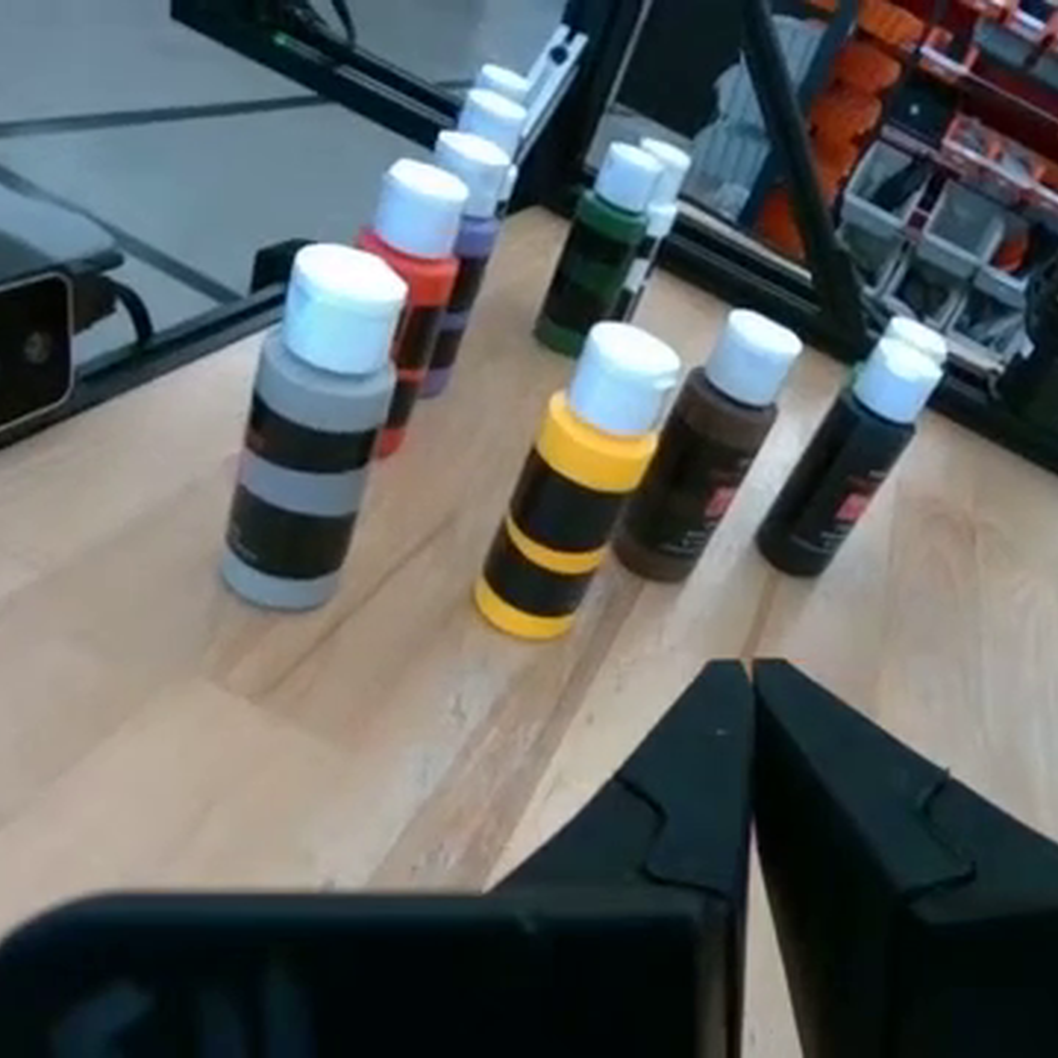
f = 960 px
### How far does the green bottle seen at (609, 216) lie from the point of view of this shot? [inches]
17.3 inches.

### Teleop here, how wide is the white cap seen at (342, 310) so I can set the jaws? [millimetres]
25 millimetres.

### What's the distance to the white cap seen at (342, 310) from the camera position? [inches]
8.8 inches.

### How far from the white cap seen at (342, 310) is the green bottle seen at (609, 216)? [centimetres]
24.1 centimetres.

